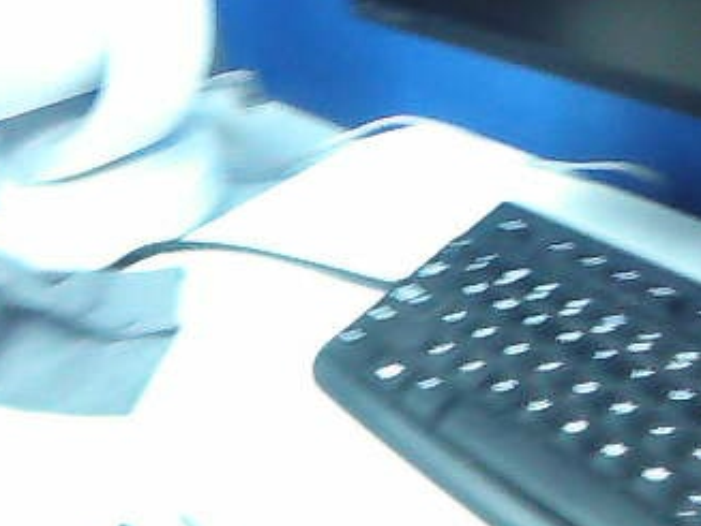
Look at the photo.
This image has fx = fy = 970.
(1) Along the viewing direction, how far away is point (590, 477) in cm?
Solution: 36.7
(2) Find the difference in distance from the camera, point (63, 151) versus point (316, 441). Measure in cm.
Solution: 20.8
(3) I need to know if point (174, 18) is closer than 80 centimetres to the camera. True or false?
Solution: True
(4) Say how far point (687, 278) is from point (684, 200). Measure in cm.
Solution: 13.7
